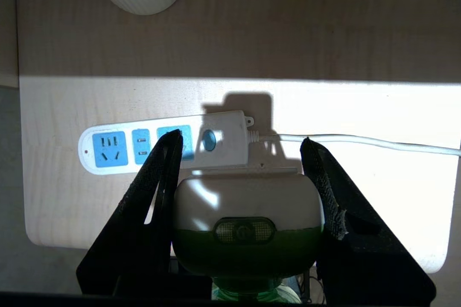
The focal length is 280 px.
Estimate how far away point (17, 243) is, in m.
1.292
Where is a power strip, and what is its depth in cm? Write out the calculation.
Pixel: (114, 144)
Endpoints: (78, 150), (248, 137)
Size in the image = √((248 − 78)² + (150 − 137)²) = 170 px
True size ≈ 17.2 cm
Depth = focal length × true size ÷ size in the image = 280 × 17.2 ÷ 170 = 28.3 cm
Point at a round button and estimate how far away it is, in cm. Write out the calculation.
Pixel: (209, 139)
Endpoints: (209, 129), (209, 151)
Size in the image = 151 − 129 = 22 px
True size ≈ 2.1 cm
Depth = focal length × true size ÷ size in the image = 280 × 2.1 ÷ 22 = 26.7 cm
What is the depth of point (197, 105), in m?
0.293
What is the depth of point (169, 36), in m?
0.286
